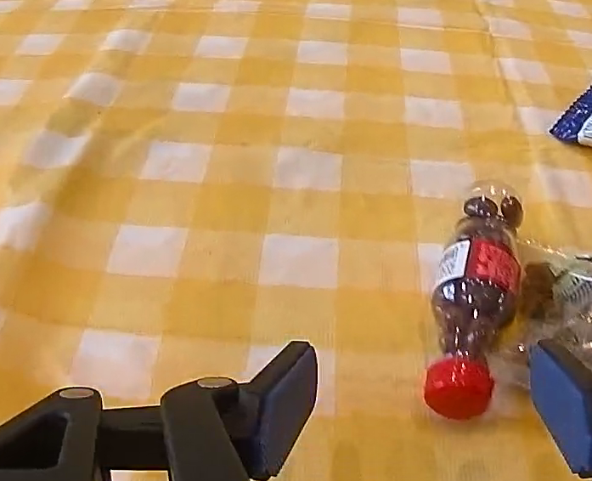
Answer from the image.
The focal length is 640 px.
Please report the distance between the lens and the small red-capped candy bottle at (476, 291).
about 0.202 m
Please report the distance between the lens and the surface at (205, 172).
about 0.288 m
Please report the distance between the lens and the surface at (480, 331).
about 0.197 m
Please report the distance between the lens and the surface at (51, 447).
about 0.090 m
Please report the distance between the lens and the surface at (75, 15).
about 0.401 m
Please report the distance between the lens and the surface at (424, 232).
about 0.263 m
